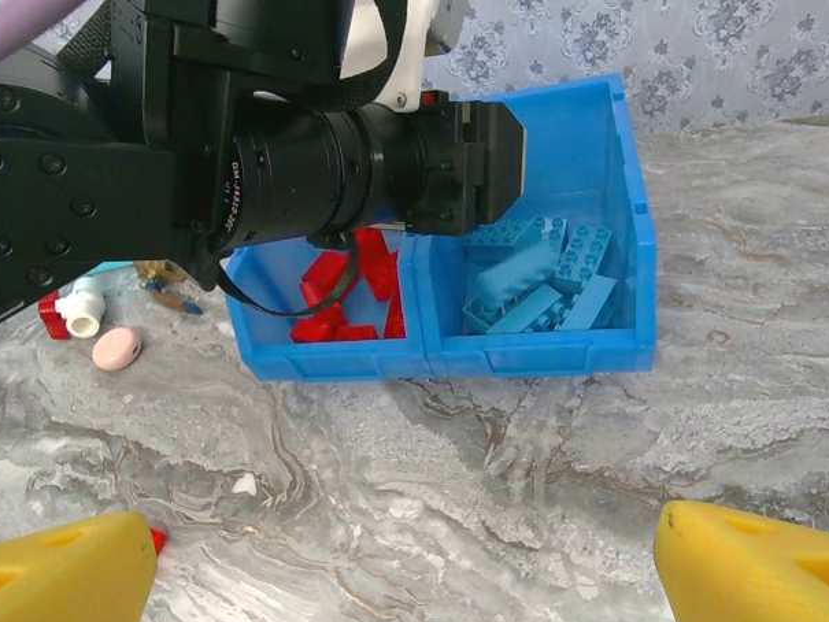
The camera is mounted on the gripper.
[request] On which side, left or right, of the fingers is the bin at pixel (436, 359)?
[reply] right
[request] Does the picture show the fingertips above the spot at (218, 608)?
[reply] yes
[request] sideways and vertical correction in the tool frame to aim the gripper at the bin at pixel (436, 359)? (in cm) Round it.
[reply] 3 centimetres right / 11 centimetres down
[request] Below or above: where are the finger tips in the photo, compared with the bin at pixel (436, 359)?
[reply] below
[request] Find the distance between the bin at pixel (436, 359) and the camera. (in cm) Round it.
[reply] approx. 39 centimetres
